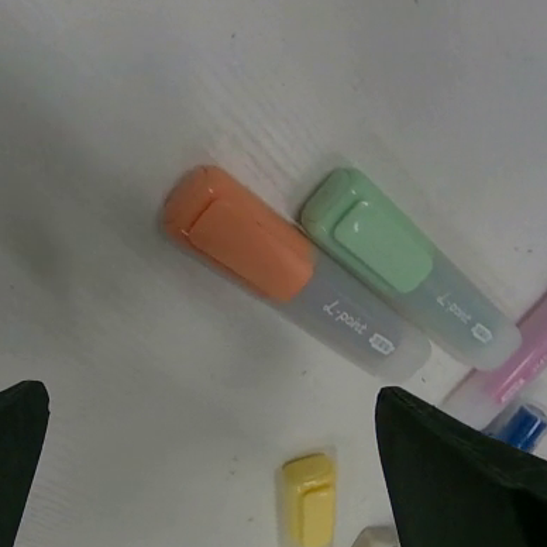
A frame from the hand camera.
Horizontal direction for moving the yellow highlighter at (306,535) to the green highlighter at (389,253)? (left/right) Right.
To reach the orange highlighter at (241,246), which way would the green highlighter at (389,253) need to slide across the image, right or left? Left.
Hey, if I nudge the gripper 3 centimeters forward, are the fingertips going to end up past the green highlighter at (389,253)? No.
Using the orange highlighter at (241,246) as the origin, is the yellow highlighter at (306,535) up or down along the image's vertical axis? Down.
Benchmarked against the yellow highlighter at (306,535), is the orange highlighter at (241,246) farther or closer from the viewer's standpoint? Closer.
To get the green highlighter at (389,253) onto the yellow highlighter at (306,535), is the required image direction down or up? Down.
